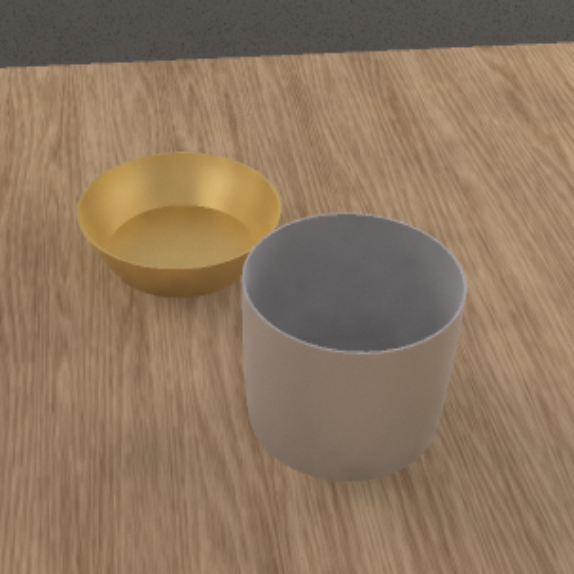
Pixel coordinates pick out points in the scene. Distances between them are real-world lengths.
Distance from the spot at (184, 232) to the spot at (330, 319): 116 mm
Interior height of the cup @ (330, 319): 70 mm
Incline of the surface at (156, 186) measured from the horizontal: 63 deg
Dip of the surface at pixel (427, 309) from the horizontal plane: 88 deg
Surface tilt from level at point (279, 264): 89 deg
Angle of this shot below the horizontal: 39 deg
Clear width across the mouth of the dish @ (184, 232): 102 mm
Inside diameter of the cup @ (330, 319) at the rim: 90 mm
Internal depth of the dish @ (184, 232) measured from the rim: 26 mm
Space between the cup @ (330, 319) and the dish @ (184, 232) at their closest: 44 mm
